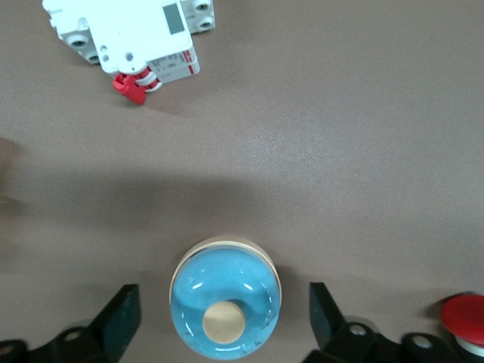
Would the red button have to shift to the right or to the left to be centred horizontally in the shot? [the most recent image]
Left.
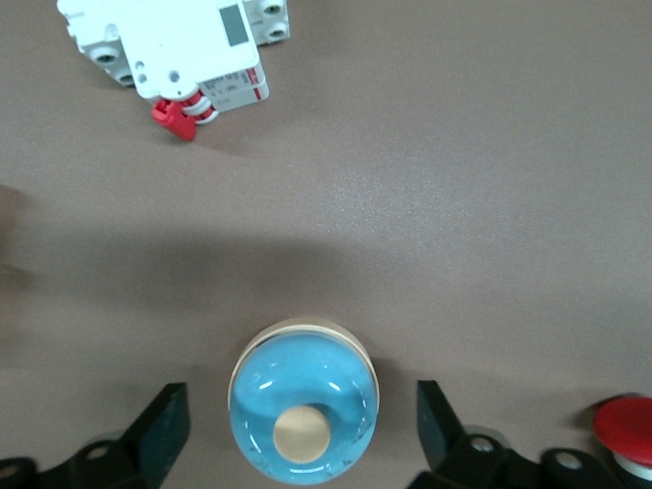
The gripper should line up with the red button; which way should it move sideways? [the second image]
Right.
